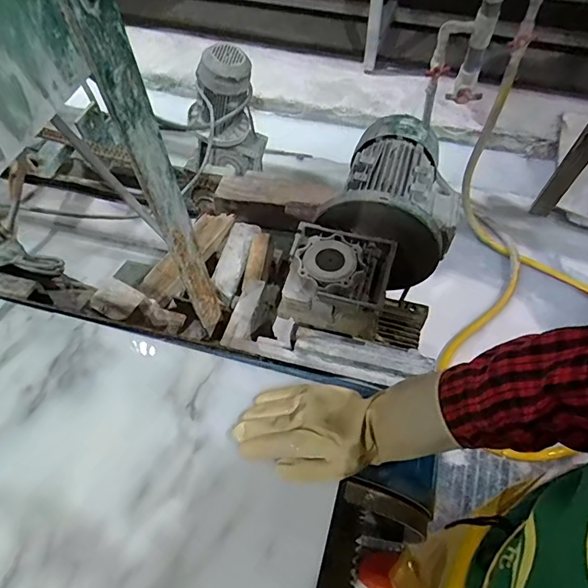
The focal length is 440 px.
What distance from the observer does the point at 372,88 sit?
2233 millimetres

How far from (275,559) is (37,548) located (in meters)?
0.26

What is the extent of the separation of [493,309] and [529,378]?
134.1 centimetres

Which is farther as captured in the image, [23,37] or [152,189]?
[152,189]

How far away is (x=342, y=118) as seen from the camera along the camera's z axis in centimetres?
207.6

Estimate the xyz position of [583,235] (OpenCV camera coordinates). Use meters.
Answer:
(1.071, -0.218, 1.632)

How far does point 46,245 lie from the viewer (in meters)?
1.67

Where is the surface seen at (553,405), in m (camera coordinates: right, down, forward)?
(0.192, 0.082, 0.325)

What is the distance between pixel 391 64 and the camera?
2108 millimetres

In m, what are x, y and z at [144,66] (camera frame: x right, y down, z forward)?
(-0.792, -1.210, 2.342)

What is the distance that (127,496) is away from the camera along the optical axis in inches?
19.74

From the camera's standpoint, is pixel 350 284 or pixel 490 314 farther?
pixel 490 314

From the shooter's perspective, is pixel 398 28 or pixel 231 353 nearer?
pixel 231 353

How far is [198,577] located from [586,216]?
1817mm

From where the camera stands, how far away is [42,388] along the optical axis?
579mm

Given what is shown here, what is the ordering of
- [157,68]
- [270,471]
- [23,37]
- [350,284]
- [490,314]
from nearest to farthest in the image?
[23,37] → [270,471] → [350,284] → [490,314] → [157,68]

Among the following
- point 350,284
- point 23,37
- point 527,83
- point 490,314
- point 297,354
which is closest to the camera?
point 23,37

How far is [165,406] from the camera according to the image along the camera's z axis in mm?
563

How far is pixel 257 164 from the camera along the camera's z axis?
4.889ft

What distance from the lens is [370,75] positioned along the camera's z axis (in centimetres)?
222.4

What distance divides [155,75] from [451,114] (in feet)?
5.00

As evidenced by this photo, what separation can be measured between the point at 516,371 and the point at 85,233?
5.538 ft

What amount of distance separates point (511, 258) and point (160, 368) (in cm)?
144.7
